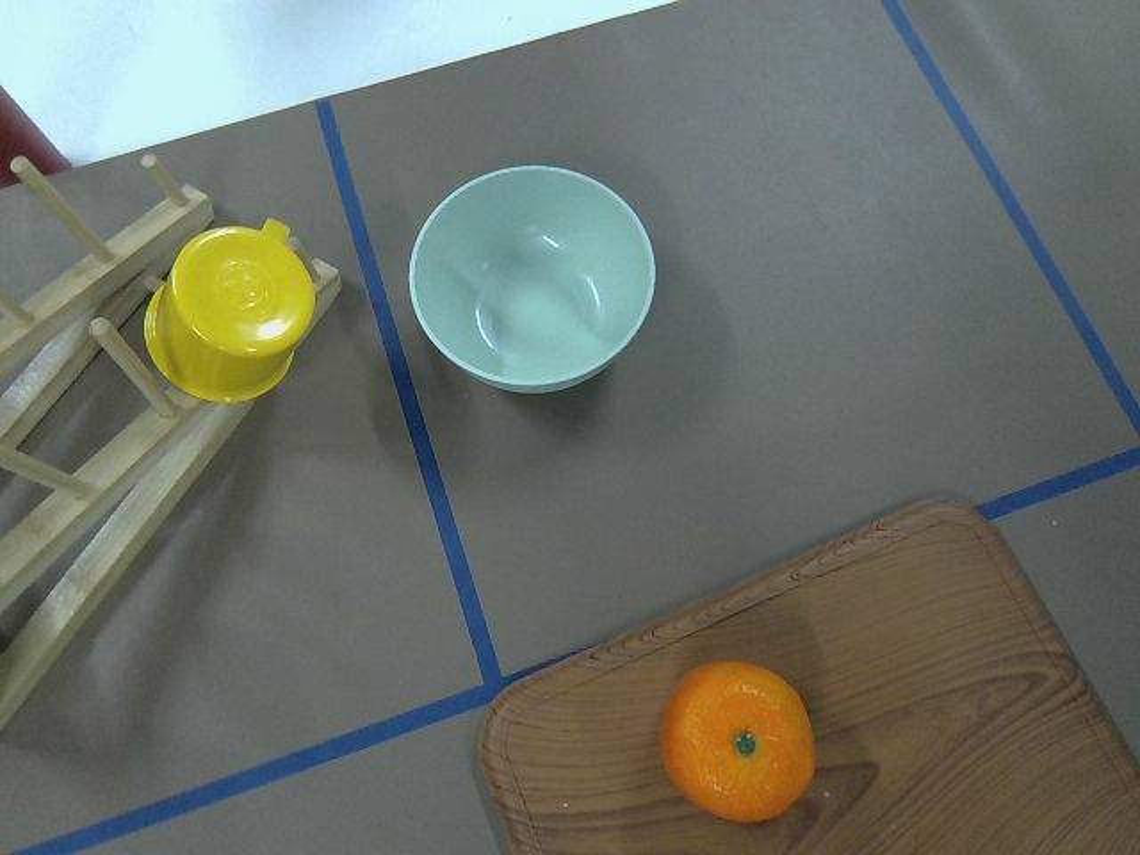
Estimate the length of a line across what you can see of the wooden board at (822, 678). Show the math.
True size ~ 28.7 cm
Edge pixels: (529, 678), (1083, 678)
Size in pixels = 1083 - 529 = 554 px
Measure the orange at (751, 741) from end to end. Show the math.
True size ~ 6.7 cm
Edge pixels: (661, 741), (813, 741)
Size in pixels = 813 - 661 = 152 px
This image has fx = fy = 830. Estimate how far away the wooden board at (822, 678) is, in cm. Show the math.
Distance from the camera = focal length * true size / size in pixels = 830 * 28.7 / 554 = 43.0 cm
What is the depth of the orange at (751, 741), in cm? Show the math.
Distance from the camera = focal length * true size / size in pixels = 830 * 6.7 / 152 = 36.6 cm
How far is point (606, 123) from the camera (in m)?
0.556
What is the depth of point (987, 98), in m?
0.560
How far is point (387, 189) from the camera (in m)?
0.538
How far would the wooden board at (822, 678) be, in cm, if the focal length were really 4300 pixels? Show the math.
Distance from the camera = focal length * true size / size in pixels = 4300 * 28.7 / 554 = 222.8 cm
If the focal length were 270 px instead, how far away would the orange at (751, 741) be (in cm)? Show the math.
Distance from the camera = focal length * true size / size in pixels = 270 * 6.7 / 152 = 11.9 cm
